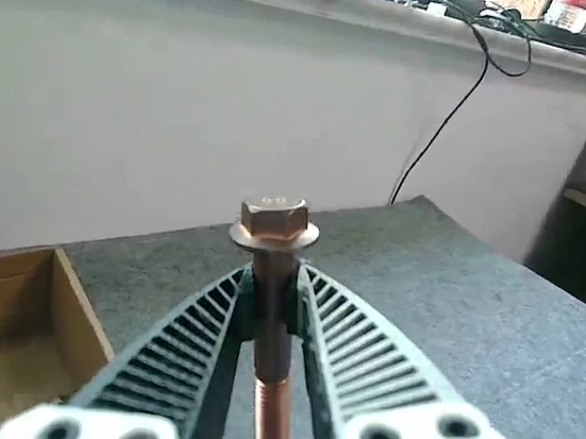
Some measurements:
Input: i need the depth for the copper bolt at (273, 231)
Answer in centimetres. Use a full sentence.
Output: The depth of the copper bolt at (273, 231) is 11.5 cm.
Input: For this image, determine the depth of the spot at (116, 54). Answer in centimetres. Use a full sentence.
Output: From the viewpoint of this photo, the spot at (116, 54) is 37.1 cm away.
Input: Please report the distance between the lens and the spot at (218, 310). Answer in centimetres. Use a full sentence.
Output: The spot at (218, 310) lies at roughly 10.8 cm from the camera.
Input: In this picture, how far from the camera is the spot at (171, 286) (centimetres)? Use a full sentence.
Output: The spot at (171, 286) lies at roughly 41.4 cm from the camera.
